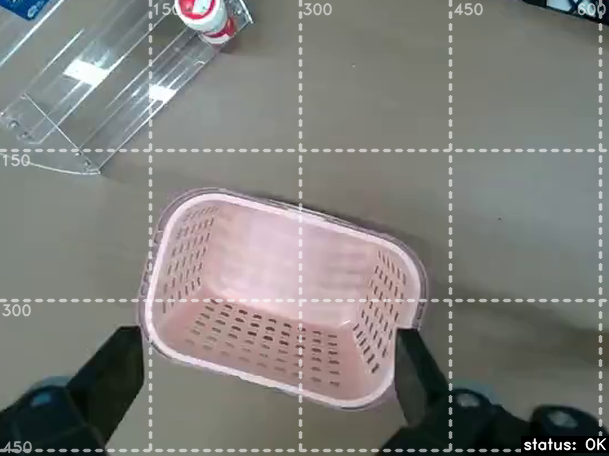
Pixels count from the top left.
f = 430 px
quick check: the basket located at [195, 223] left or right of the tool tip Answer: left
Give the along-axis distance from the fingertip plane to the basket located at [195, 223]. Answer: about 14.9 in
